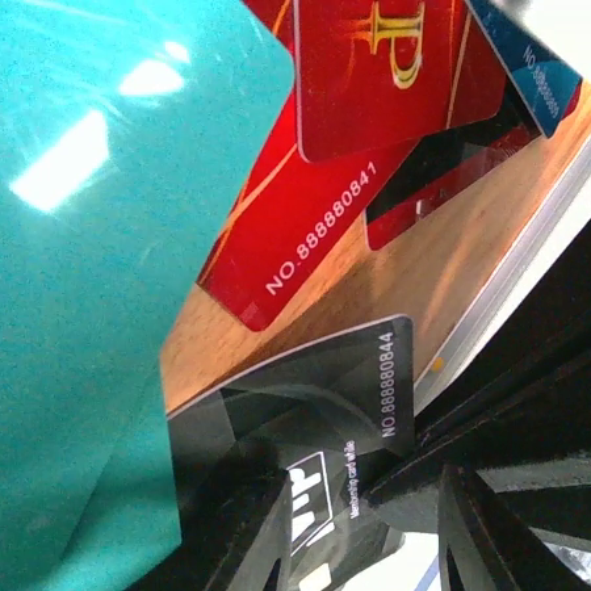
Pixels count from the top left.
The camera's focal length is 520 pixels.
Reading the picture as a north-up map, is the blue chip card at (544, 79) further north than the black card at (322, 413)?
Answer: yes
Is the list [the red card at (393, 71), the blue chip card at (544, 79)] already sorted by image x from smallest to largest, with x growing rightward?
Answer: yes
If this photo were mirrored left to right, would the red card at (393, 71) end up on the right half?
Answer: no
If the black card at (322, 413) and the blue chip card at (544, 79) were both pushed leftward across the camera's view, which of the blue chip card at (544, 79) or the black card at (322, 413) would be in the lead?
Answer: the black card
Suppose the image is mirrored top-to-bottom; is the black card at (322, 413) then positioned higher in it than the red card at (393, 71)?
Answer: yes
